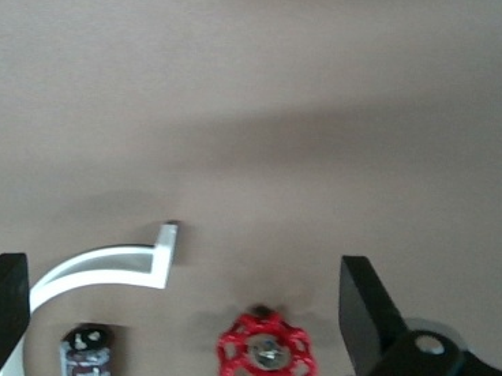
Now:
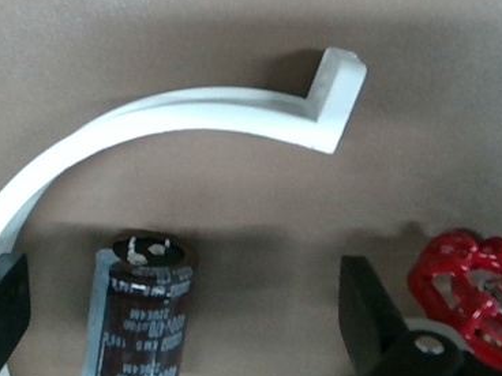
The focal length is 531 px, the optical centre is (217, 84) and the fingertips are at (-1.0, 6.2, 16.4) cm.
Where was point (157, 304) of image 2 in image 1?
[90, 369]
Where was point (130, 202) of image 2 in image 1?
[80, 310]
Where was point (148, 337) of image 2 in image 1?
out of view
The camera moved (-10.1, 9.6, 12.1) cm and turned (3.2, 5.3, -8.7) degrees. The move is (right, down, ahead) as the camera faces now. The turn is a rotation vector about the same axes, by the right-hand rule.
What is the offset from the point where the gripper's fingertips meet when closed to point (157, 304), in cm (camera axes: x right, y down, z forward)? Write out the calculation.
Match in image 1: (90, 369)
Lens distortion: small
Corrected for the turn = (90, 369) rotated by (-3.2, -5.3, 8.7) degrees = (-15, 390)
Parallax in x = -15 − 157 = -172 px
Pixels from centre = -15 − 217 = -232 px
Depth = (focal length × move right − pixels from centre × move ahead) / parallax = (531 × (-10.1) − (-232) × 12.1) / (-172) = (-5363.1 − (-2807.2)) / (-172) = -2555.9 / (-172) = 14.9 cm
Right of the camera = (x − centre x) × depth / focal length = (157 − 217) × 14.9 / 531 = -1.7 cm
Down from the camera = (y − centre y) × depth / focal length = (304 − 84) × 14.9 / 531 = 6.2 cm
Offset = (right, down, depth) − fingertips = (-1.7, 6.2, 14.9) − (-1.0, 6.2, 16.4) = (-0.7, 0.0, -1.5) cm
Between the fingers? yes
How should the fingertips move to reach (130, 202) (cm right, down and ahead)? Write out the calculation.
Match in image 1: (80, 310)
Lens distortion: small
Corrected for the turn = (80, 310) rotated by (-3.2, -5.3, 8.7) degrees = (-15, 325)
Parallax in x = -15 − 130 = -145 px
Pixels from centre = -15 − 217 = -232 px
Depth = (focal length × move right − pixels from centre × move ahead) / parallax = (531 × (-10.1) − (-232) × 12.1) / (-145) = (-5363.1 − (-2807.2)) / (-145) = -2555.9 / (-145) = 17.6 cm
Right of the camera = (x − centre x) × depth / focal length = (130 − 217) × 17.6 / 531 = -2.9 cm
Down from the camera = (y − centre y) × depth / focal length = (202 − 84) × 17.6 / 531 = 3.9 cm
Offset = (right, down, depth) − fingertips = (-2.9, 3.9, 17.6) − (-1.0, 6.2, 16.4) = (-1.9, -2.3, 1.2) cm
Between the fingers? no
